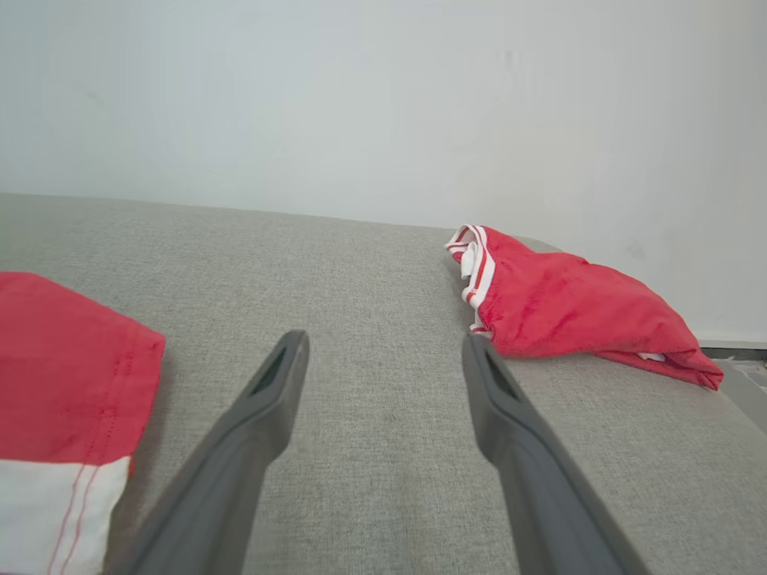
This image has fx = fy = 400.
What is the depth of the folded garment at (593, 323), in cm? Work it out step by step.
True size ≈ 19.3 cm
Edge pixels: (469, 283), (712, 361)
Size in the image = √((712 − 469)² + (361 − 283)²) = 255 px
Depth = focal length × true size ÷ size in the image = 400 × 19.3 ÷ 255 = 30.3 cm
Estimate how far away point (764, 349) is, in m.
0.92
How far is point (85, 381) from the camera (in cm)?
16.3
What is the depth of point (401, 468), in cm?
19.0
